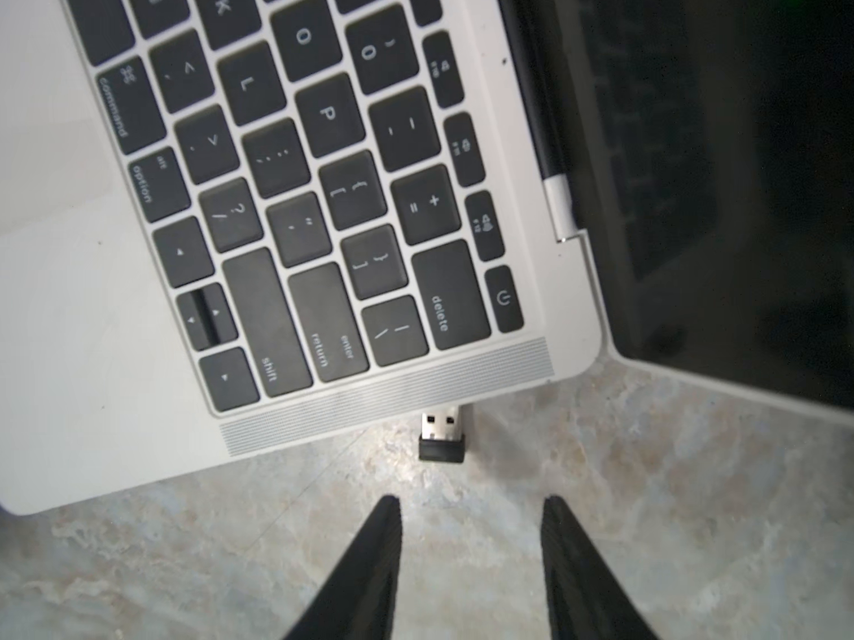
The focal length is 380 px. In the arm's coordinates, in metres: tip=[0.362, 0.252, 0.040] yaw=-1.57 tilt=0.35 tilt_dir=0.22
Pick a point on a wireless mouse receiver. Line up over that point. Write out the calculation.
Wireless mouse receiver: pixel (443, 435)
Spot straight below the gripper: (484, 456)
Error right in the image ≈ -0.012 m
Error up in the image ≈ 0.008 m
Image right, in the arm's axes = (cos(yaw), sin(yaw)) = (cos(-1.57), sin(-1.57)) = (0.001, -1.000)
Image up, in the arm's axes = (-sin(yaw), cos(yaw)) = (1.000, 0.001)
Move = error right · image right + error up · image up = -0.012 · (0.001, -1.000) + 0.008 · (1.000, 0.001) = (0.008, 0.012) m
New position = tip + move = (0.362, 0.252) + (0.008, 0.012) = (0.370, 0.264) m
Distance to move = √(0.008² + 0.012²) = 0.014 m
Lined up already (within 0.02 m)? 0.014 < 0.02, so yes
